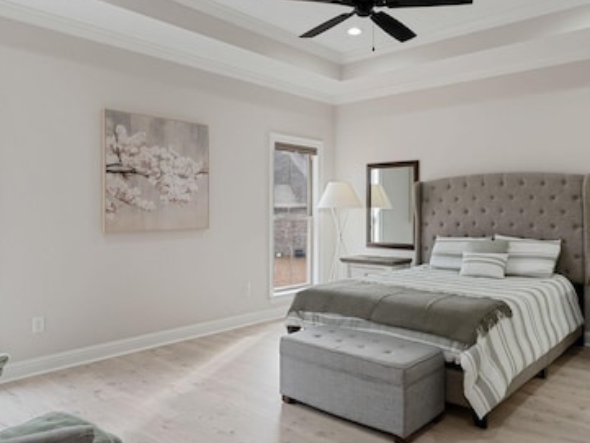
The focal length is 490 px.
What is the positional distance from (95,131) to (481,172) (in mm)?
3681

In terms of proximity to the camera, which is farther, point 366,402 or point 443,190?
point 443,190

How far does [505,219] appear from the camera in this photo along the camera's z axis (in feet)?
15.2

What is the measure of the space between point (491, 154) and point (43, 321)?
4304 millimetres

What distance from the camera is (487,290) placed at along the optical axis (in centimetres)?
346

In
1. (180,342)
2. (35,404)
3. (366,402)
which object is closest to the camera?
(366,402)

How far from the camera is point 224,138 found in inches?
200

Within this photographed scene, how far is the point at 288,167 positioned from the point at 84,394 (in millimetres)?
3314

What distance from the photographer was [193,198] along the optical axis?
482cm

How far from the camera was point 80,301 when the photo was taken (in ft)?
13.6

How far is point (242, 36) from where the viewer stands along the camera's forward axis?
445cm

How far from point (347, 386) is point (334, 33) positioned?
10.9 ft

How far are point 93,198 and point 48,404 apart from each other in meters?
1.62

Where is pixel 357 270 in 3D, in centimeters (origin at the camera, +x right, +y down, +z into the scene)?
(74, 56, 560)

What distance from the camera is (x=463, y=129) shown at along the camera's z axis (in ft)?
16.6

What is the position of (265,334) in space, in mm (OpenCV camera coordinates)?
(-270, 1119, 4932)

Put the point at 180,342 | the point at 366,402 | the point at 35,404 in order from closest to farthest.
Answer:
1. the point at 366,402
2. the point at 35,404
3. the point at 180,342

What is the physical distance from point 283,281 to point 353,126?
2.12 meters

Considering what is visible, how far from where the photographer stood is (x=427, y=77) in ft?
16.8

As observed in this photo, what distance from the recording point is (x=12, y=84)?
3.74 metres

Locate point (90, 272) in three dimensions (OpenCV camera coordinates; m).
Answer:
(-1.66, 0.41, 4.21)

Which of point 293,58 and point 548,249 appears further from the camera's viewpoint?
point 293,58
